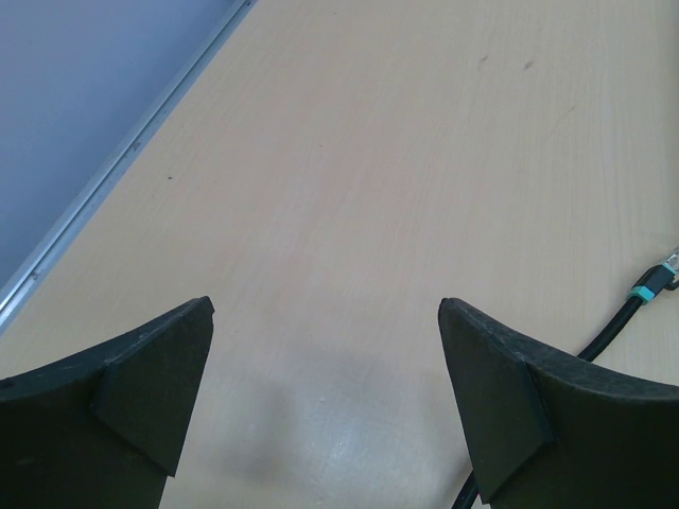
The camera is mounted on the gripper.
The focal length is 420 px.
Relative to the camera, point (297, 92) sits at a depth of 316 mm.
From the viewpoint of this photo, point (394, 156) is 275 mm away.
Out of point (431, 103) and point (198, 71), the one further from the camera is point (198, 71).
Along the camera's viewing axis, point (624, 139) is 266 mm out.
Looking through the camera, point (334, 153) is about 280 mm away.
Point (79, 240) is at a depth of 261 mm.
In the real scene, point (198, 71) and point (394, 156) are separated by 221 mm, point to point.
